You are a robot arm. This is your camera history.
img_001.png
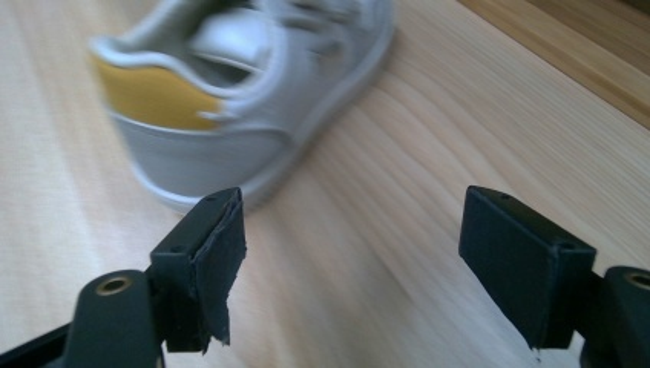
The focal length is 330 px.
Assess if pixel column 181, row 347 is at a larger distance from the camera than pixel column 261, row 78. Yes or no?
No.
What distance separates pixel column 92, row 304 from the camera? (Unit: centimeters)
~5.6 centimeters.
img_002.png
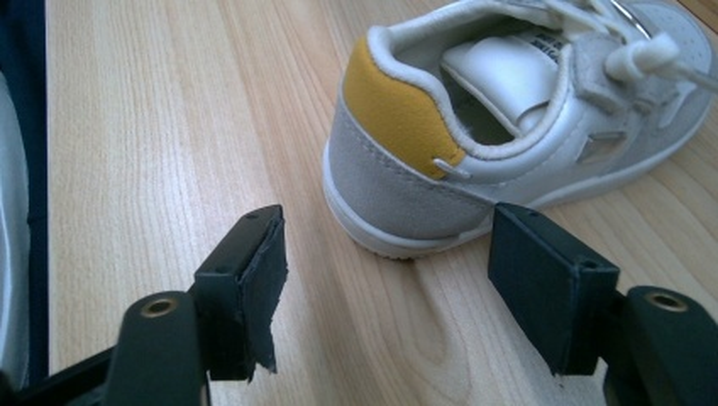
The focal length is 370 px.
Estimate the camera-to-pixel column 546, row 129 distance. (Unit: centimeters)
~10.8 centimeters.
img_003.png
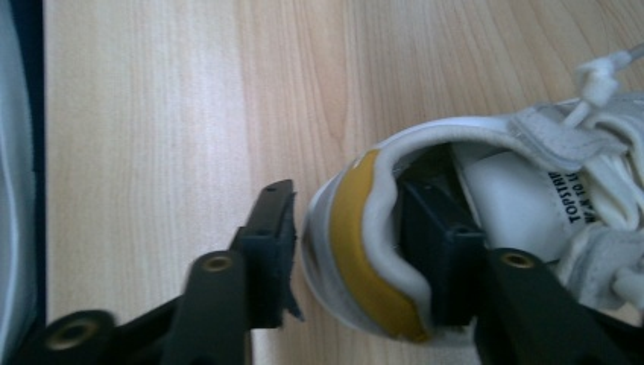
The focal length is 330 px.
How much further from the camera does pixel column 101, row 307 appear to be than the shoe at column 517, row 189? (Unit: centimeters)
~3.6 centimeters.
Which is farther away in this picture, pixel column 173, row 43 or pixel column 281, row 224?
Pixel column 173, row 43.
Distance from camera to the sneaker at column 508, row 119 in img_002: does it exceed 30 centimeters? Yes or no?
No.
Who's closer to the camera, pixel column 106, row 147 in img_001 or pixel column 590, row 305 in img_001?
Pixel column 590, row 305 in img_001.
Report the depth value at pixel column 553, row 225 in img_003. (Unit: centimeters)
~9.5 centimeters.
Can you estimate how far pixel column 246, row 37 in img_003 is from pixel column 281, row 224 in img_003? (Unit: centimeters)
~10.7 centimeters.
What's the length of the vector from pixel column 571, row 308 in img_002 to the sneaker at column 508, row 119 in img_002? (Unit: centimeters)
~6.8 centimeters.
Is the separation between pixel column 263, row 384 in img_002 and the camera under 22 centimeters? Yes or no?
Yes.
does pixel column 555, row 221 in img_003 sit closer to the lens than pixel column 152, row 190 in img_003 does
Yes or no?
Yes.
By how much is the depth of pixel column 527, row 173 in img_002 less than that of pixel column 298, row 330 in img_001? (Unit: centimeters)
2.3 centimeters.
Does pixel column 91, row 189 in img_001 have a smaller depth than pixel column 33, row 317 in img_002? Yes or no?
No.
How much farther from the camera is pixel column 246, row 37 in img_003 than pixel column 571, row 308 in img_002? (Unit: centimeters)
8.2 centimeters.
